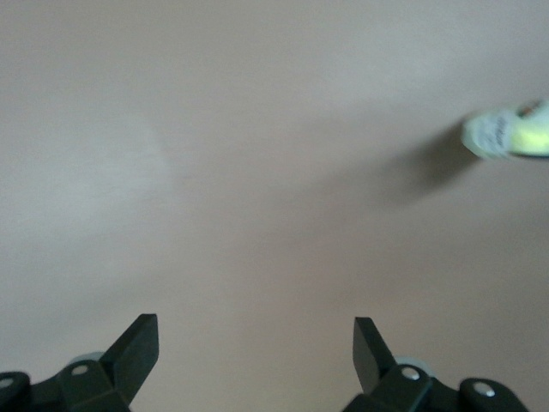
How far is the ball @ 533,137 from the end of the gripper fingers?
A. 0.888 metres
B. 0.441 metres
B

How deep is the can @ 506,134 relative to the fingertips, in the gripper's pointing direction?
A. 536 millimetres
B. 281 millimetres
B

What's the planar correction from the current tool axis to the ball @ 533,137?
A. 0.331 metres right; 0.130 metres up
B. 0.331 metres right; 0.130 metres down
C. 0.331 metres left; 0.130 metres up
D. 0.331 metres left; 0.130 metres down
A

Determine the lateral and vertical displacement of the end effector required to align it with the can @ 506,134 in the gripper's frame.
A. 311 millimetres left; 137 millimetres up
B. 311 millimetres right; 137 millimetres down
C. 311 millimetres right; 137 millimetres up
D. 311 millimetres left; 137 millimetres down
C

